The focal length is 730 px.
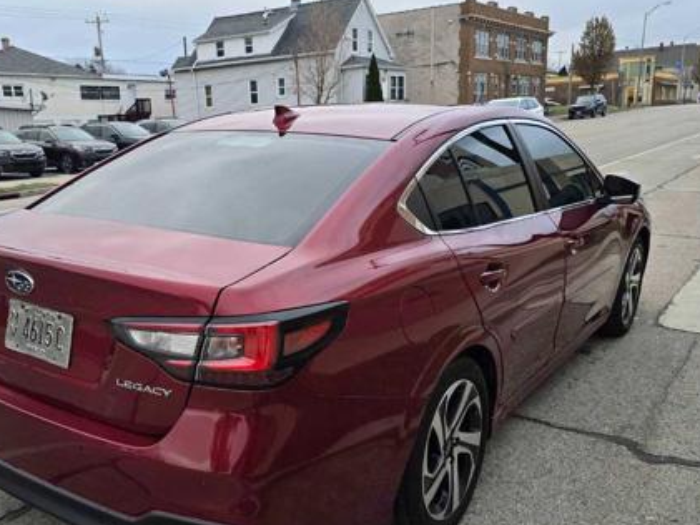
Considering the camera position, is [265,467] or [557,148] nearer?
[265,467]

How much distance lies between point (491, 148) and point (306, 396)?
1906 mm

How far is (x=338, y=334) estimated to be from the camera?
2.20 metres

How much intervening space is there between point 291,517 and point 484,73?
190ft

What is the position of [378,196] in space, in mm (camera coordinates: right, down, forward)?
(99, -235, 2672)

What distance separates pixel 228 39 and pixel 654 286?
47991 millimetres

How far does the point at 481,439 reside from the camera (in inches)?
123

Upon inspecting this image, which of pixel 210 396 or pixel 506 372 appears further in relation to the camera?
pixel 506 372

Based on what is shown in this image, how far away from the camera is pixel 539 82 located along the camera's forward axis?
66.3m

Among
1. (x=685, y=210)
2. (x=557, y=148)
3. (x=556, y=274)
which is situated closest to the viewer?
(x=556, y=274)

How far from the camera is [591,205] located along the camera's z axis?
444 cm

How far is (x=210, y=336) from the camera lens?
2.02 metres

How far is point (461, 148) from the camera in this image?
326 cm

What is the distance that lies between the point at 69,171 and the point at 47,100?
121 feet

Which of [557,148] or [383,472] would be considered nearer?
[383,472]

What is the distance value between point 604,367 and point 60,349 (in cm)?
368

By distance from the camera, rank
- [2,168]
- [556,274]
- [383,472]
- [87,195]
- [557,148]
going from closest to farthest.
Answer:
[383,472], [87,195], [556,274], [557,148], [2,168]

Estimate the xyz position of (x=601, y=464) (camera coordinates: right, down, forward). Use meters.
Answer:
(1.21, 0.98, 3.60)

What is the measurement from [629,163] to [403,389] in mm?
17572

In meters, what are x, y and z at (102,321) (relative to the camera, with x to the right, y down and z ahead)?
(-0.75, 0.18, 2.18)

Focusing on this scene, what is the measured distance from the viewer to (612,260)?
15.8ft

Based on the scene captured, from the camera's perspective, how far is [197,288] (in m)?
2.09

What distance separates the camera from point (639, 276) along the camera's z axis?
18.9 ft
